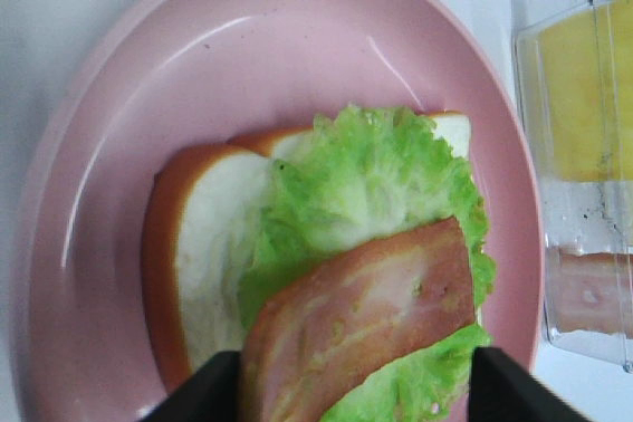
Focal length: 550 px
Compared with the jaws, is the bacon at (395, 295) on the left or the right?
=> Going by the photo, right.
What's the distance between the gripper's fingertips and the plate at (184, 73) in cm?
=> roughly 10.1 cm
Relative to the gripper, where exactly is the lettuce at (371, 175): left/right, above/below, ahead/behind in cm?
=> Estimate: 0.7 cm to the right, 2.8 cm up and 7.8 cm forward.
